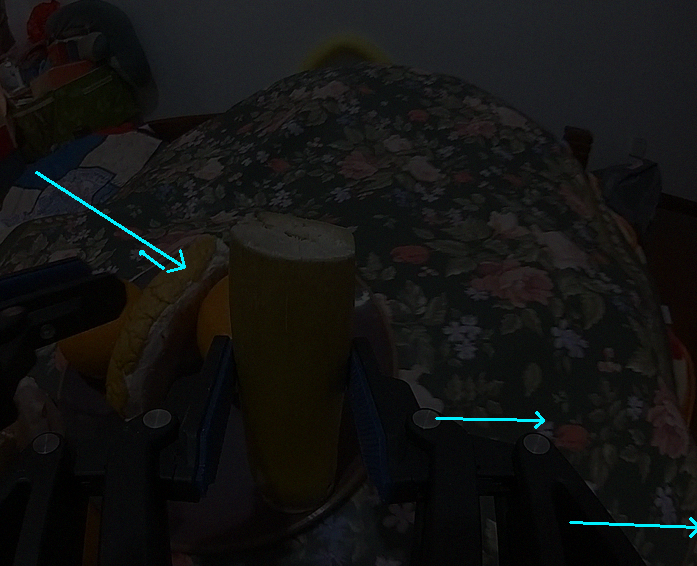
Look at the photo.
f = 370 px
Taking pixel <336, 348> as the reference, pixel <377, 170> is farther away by twenty-seven centimetres.
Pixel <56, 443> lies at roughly six centimetres from the camera.
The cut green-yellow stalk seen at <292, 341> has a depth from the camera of nine centimetres.
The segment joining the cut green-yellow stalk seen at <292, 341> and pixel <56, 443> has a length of six centimetres.
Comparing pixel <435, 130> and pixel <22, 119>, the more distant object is pixel <22, 119>.
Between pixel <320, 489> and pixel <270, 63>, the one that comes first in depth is pixel <320, 489>.
